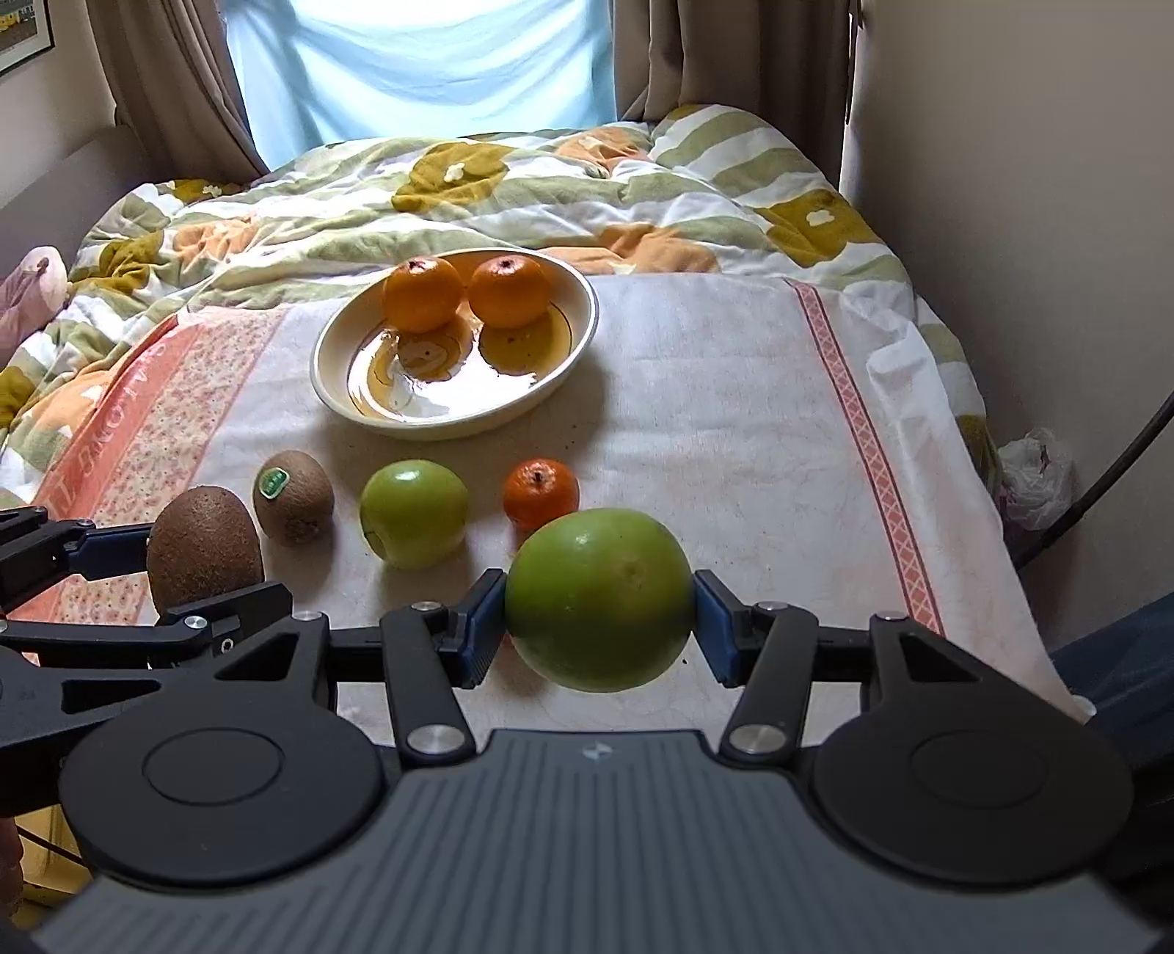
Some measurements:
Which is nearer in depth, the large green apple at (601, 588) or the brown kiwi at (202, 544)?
The large green apple.
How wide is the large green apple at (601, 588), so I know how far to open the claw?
About 1.7 in.
